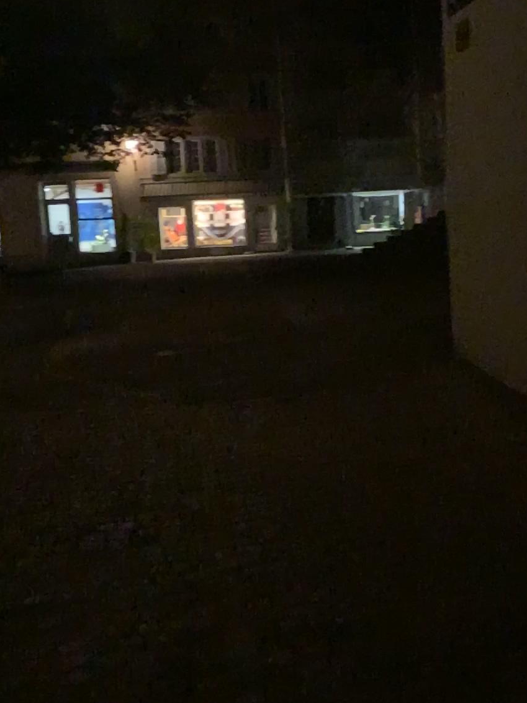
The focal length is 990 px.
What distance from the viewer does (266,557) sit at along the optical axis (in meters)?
3.77

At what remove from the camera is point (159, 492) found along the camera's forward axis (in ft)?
15.1

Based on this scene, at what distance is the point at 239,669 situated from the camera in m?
2.94

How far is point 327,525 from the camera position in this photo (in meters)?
4.05

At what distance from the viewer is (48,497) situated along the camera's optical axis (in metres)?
4.60

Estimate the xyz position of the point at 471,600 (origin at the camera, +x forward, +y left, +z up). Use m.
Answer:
(3.25, -0.68, -0.82)

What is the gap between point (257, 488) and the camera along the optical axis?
459 cm

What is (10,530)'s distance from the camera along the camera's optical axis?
13.8 feet

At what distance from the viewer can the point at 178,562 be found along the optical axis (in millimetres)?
3780

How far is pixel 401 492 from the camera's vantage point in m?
4.36
